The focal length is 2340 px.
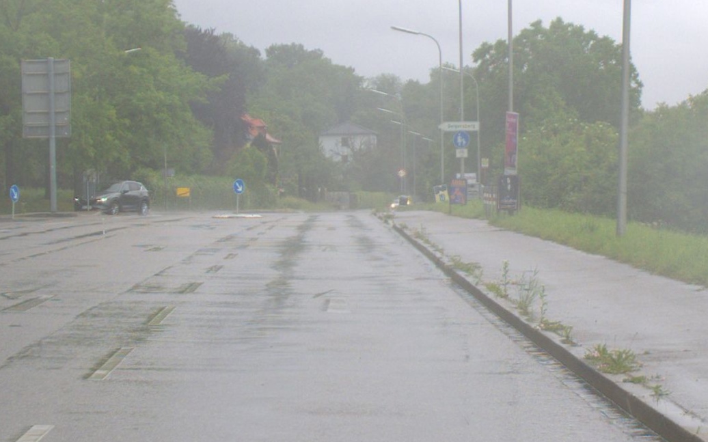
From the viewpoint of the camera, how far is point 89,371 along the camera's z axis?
17.1 metres

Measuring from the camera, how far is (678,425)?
44.0 ft

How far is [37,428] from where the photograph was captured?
44.6 ft

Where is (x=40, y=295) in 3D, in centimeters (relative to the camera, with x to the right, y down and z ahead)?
(-360, 85, 2693)

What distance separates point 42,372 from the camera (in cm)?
1698

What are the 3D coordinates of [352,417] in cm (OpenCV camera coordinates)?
(-1, 119, 1427)

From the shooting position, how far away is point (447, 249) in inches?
1676

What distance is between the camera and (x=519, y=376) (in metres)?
17.1

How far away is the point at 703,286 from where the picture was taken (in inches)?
1007

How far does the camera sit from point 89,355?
60.8 feet

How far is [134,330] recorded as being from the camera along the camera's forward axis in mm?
21152

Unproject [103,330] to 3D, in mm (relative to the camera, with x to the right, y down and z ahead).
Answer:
(-2246, 978, 20969)
